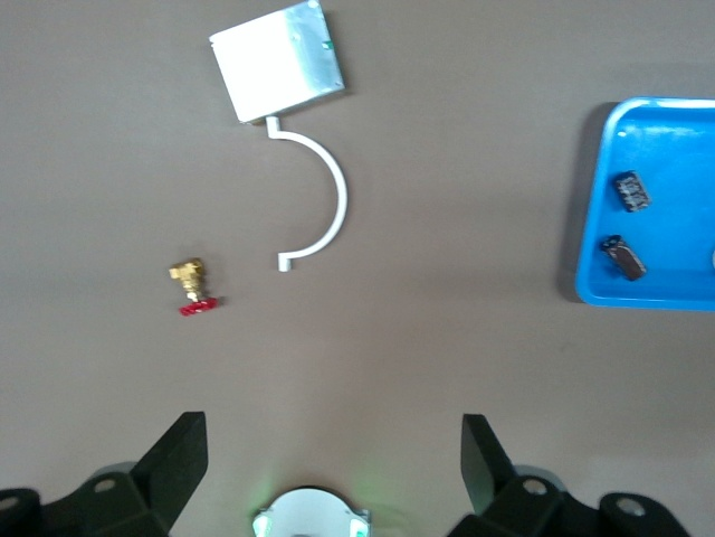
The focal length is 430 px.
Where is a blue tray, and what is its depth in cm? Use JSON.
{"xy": [656, 137], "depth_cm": 54.6}
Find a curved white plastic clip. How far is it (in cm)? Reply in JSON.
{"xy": [272, 122], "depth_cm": 53.0}
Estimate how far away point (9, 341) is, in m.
0.645
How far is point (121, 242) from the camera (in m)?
0.600
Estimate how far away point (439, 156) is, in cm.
55.9
